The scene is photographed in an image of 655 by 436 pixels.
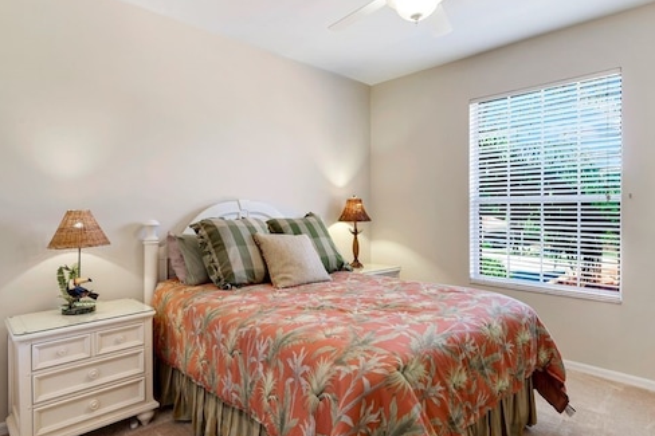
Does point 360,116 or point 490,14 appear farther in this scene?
point 360,116

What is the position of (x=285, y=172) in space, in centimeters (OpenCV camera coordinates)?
(-40, -43, 367)

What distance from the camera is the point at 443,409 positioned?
1.52 meters

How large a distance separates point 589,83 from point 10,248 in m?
4.12

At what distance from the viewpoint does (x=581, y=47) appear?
3.08 m

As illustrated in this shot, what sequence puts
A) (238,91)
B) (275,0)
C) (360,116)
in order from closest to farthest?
(275,0)
(238,91)
(360,116)

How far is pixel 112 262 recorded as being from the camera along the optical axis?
256cm

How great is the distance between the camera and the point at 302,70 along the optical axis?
12.5 feet

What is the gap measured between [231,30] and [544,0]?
7.46 ft

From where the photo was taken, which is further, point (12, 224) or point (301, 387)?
point (12, 224)

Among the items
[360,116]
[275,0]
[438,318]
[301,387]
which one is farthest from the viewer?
[360,116]

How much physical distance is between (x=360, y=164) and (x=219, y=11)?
2188 millimetres

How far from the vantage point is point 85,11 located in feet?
8.05

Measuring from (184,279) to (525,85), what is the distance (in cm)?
315

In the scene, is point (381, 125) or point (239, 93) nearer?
point (239, 93)

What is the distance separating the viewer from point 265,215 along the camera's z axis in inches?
133

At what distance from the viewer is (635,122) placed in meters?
2.85

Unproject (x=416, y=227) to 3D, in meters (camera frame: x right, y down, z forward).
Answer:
(0.92, 0.10, 4.09)

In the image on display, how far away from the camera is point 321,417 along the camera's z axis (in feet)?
4.41

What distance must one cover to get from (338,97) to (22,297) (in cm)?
324

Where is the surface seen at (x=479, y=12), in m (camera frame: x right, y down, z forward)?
(1.10, -1.49, 2.86)

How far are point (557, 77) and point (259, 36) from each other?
2.43m

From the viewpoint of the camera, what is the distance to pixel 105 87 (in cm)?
254
